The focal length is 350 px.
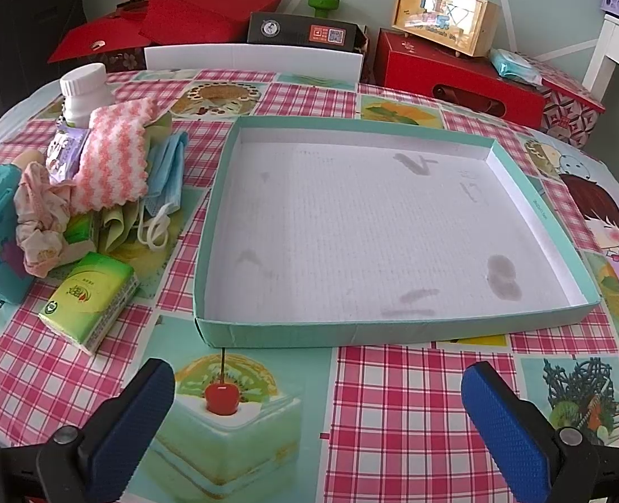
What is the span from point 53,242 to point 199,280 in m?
0.112

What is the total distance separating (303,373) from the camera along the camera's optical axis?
0.189 meters

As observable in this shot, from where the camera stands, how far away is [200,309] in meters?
0.189

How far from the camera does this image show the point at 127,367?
18.1 centimetres

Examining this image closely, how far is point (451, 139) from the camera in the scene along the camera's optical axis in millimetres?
349

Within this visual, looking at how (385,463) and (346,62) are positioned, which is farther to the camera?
(346,62)

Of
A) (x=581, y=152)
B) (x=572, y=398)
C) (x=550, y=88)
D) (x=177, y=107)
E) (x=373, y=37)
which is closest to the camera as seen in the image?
(x=572, y=398)

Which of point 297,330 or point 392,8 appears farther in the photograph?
point 392,8

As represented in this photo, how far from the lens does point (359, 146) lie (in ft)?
1.150

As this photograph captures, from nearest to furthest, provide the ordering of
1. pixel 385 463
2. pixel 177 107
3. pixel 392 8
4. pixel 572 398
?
1. pixel 385 463
2. pixel 572 398
3. pixel 177 107
4. pixel 392 8

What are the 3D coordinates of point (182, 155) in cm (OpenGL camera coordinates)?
(-11.0, 8.3, -27.6)

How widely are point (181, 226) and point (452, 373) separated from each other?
0.734ft

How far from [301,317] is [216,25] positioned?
54.0 centimetres

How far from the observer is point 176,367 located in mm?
185

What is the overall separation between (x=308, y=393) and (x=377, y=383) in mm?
41

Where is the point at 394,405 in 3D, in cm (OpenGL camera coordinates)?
(4.8, -8.7, -17.8)

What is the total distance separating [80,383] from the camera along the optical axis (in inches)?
6.59

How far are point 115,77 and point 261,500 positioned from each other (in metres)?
0.631

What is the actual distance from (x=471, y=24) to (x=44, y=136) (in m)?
0.753

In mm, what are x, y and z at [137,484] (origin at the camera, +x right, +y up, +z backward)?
(-90, -120, -133)

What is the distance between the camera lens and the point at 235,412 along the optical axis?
0.558ft

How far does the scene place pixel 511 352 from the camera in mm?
202

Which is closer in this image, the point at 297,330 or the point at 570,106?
the point at 297,330
